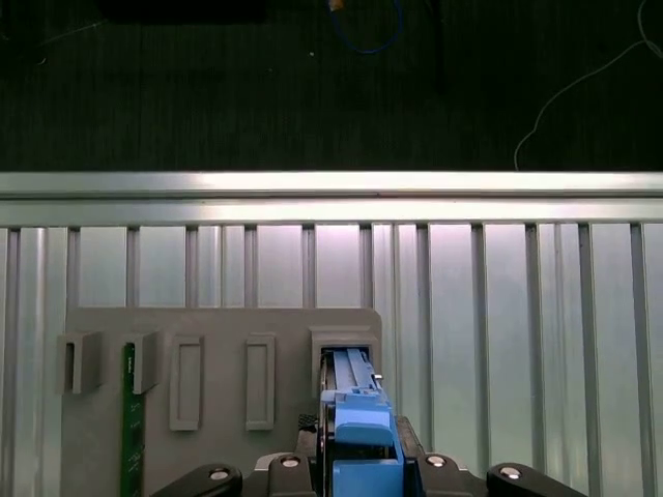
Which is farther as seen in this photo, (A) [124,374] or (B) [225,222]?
(B) [225,222]

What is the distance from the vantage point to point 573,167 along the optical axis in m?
1.151

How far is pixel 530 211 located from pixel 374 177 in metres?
0.116

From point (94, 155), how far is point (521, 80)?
1190mm

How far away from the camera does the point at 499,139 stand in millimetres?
1138

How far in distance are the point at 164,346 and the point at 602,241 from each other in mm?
314

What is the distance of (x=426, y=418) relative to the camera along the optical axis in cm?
28.2

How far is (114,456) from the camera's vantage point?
10.28 inches

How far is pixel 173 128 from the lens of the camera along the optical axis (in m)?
1.082

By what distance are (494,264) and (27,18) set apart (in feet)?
4.452

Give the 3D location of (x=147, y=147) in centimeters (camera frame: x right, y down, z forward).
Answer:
(-48.6, -28.1, 107.6)

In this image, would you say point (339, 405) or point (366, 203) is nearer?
point (339, 405)

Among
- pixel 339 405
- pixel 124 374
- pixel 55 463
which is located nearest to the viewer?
pixel 339 405

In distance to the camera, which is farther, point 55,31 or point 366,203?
point 55,31

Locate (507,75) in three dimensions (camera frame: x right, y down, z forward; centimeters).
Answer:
(49.8, -50.8, 115.3)

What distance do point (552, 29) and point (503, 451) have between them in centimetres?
129.9

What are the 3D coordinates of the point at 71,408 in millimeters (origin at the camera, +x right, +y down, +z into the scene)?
(-168, 100, 262)

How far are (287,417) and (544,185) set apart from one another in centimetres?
24.1

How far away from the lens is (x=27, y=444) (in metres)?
0.266

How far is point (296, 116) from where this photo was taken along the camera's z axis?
110.1cm

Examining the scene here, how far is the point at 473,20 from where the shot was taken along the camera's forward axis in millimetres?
1154

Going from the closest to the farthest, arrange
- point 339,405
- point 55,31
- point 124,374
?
1. point 339,405
2. point 124,374
3. point 55,31

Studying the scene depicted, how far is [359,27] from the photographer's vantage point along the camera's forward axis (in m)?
1.126
